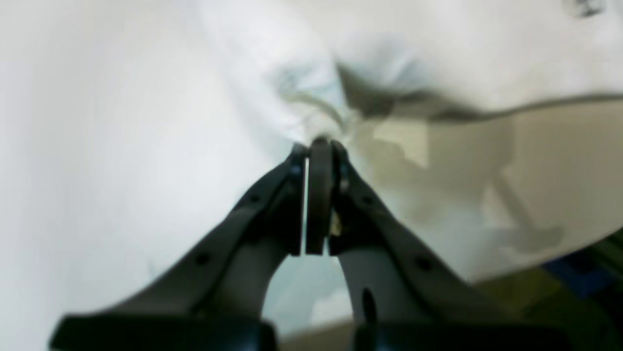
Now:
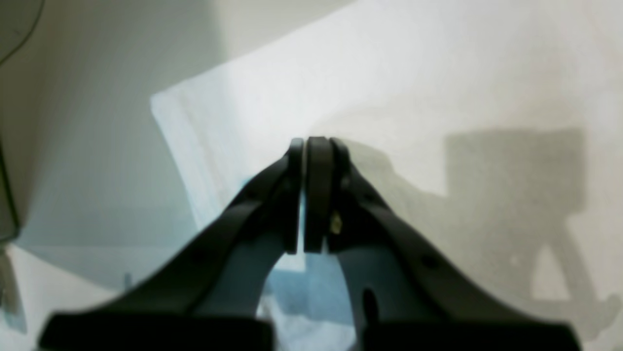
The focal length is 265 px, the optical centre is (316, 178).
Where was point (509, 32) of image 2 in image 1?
out of view
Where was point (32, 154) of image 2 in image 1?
out of view
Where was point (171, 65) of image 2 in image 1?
out of view
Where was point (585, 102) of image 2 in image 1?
out of view
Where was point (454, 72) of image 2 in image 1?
out of view
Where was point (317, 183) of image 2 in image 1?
moved
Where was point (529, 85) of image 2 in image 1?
out of view
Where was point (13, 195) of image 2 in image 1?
out of view
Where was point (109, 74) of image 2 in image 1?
out of view
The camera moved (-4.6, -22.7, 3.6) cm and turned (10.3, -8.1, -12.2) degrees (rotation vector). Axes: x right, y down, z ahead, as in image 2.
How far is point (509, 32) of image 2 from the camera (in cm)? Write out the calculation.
Match in image 1: out of view, so can't triangulate
Depth ≈ 9.8 cm
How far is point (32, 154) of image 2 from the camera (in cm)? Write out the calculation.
Match in image 1: out of view, so can't triangulate
Depth ≈ 15.9 cm
